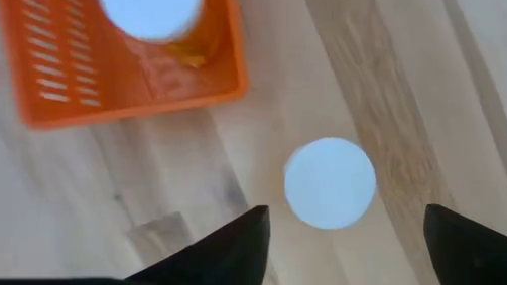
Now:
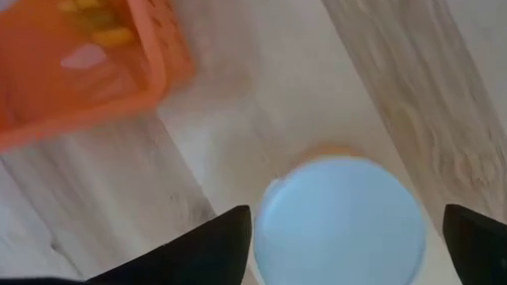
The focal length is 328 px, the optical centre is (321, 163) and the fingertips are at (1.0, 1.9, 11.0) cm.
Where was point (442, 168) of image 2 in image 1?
[393, 169]
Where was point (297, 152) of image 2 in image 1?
[301, 149]
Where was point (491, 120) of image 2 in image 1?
[424, 140]
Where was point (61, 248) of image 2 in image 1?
[122, 200]
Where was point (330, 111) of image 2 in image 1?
[324, 123]
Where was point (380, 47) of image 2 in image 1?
[359, 86]
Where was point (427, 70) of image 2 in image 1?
[386, 103]
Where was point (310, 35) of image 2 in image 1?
[317, 73]
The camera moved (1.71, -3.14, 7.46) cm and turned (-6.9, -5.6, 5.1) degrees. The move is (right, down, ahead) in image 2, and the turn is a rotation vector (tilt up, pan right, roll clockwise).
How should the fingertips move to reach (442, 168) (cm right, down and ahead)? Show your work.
Match in image 1: (393, 169)
Lens distortion: small
Corrected for the turn = (393, 169) rotated by (6.9, 5.6, -5.1) degrees = (426, 121)
Parallax in y = 121 − 168 = -47 px
Pixels from centre = 121 − 163 = -42 px
Depth = (focal length × move down − pixels from centre × move ahead) ÷ parallax = (328 × (-3.14) − (-42) × 7.46) ÷ (-47) = (-1029.92 − (-313.32)) ÷ (-47) = -716.6 ÷ (-47) = 15.2 cm
Right of the camera = (x − centre x) × depth ÷ focal length = (442 − 321) × 15.2 ÷ 328 = 5.6 cm
Down from the camera = (y − centre y) × depth ÷ focal length = (168 − 163) × 15.2 ÷ 328 = 0.2 cm
From the fingertips = (right, down, depth) − fingertips = (5.6, 0.2, 15.2) − (1.0, 1.9, 11.0) = (4.6, -1.7, 4.2) cm
Is that point where the fingertips would close? no
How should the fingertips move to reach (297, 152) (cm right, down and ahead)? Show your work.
Match in image 1: (301, 149)
Lens distortion: small
Corrected for the turn = (301, 149) rotated by (6.9, 5.6, -5.1) degrees = (330, 110)
Parallax in y = 110 − 152 = -42 px
Pixels from centre = 110 − 163 = -53 px
Depth = (focal length × move down − pixels from centre × move ahead) ÷ parallax = (328 × (-3.14) − (-53) × 7.46) ÷ (-42) = (-1029.92 − (-395.38)) ÷ (-42) = -634.54 ÷ (-42) = 15.1 cm
Right of the camera = (x − centre x) × depth ÷ focal length = (297 − 321) × 15.1 ÷ 328 = -1.1 cm
Down from the camera = (y − centre y) × depth ÷ focal length = (152 − 163) × 15.1 ÷ 328 = -0.5 cm
From the fingertips = (right, down, depth) − fingertips = (-1.1, -0.5, 15.1) − (1.0, 1.9, 11.0) = (-2.1, -2.4, 4.1) cm
Is that point where the fingertips would close? no
